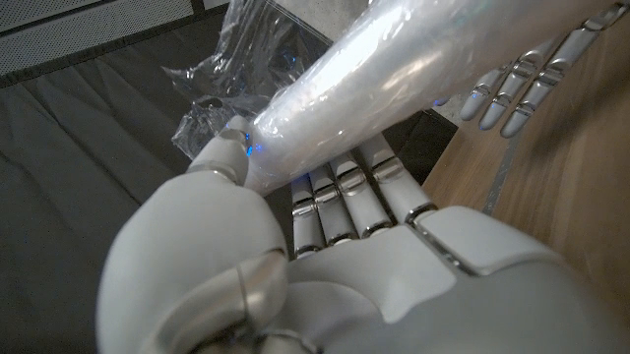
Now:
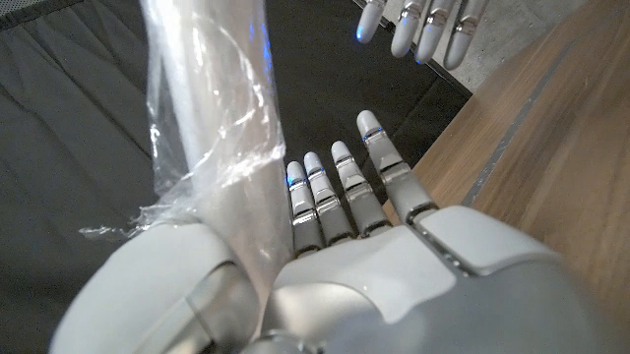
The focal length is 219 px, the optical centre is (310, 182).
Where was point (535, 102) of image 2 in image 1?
[525, 128]
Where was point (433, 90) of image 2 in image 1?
[421, 126]
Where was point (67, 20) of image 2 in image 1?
[68, 77]
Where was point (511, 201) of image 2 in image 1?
[530, 223]
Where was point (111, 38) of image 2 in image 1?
[110, 91]
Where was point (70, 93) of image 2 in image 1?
[61, 144]
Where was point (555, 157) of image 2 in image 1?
[565, 176]
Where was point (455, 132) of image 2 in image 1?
[449, 162]
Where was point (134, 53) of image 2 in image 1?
[131, 104]
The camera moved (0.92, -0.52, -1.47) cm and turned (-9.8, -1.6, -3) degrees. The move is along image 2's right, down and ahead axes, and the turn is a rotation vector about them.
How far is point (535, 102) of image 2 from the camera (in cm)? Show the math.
Match in image 1: (525, 128)
Lens distortion: small, but non-square pixels can throw off triangulation
Depth ≈ 31.0 cm
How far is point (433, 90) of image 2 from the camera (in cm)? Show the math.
Match in image 1: (421, 126)
Lens distortion: small, but non-square pixels can throw off triangulation
Depth ≈ 68.6 cm
